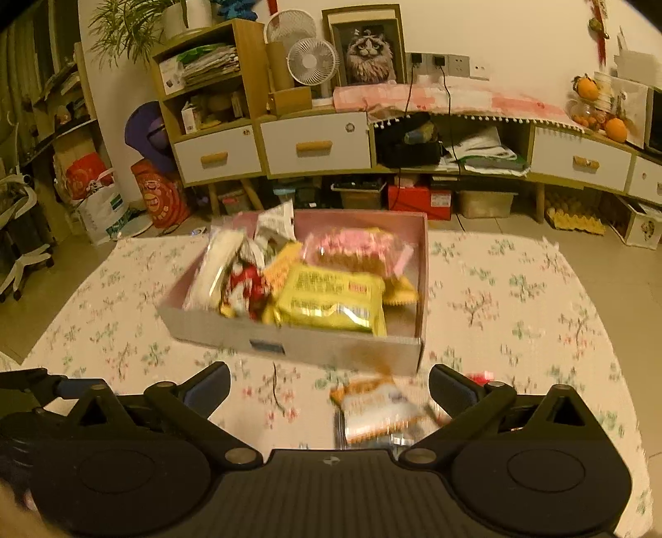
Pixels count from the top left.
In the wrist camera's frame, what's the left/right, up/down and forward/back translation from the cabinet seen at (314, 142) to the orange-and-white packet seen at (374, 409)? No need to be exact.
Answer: right 84 millimetres, down 558 millimetres, back 741 millimetres
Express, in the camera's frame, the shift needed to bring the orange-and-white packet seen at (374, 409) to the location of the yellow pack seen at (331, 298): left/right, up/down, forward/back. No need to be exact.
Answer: left 27 millimetres, up 68 millimetres, forward 49 millimetres
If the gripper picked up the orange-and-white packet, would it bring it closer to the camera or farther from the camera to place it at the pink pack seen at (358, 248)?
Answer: farther
